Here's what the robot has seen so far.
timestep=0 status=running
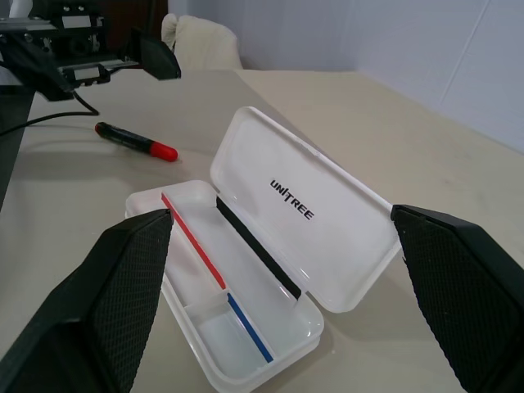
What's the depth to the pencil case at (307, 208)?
9.9 inches, roughly.
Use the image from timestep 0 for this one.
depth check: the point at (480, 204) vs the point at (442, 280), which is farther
The point at (480, 204) lies farther out.
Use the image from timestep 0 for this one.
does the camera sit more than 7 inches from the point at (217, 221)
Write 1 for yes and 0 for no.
1
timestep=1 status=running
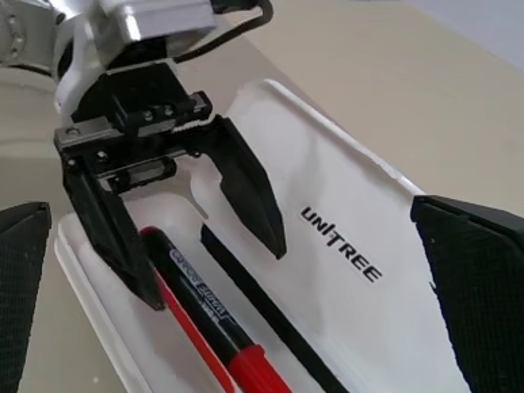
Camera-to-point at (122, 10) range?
Around 7.0 inches.
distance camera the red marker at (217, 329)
It's about 10.4 inches away.
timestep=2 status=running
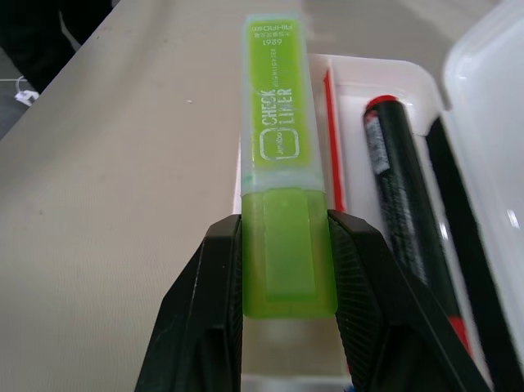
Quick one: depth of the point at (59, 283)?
Maybe 4.8 inches.
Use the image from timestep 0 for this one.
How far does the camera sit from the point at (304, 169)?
Estimated at 10.1 inches.
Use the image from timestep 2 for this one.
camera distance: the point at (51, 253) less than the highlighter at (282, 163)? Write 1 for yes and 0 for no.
0
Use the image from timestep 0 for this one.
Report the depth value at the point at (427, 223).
Close to 3.3 inches.
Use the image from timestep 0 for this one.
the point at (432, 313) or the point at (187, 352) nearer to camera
Looks like the point at (432, 313).
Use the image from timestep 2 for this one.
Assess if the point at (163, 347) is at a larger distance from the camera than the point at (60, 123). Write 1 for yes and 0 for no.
0
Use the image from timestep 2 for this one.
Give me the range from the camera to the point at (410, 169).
Roughly 5.2 inches.
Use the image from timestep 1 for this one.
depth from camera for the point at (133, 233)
Estimated at 8.4 inches.
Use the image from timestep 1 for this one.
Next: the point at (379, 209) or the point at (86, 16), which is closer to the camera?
the point at (86, 16)
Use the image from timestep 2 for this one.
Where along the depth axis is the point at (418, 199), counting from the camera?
5.0 inches from the camera.
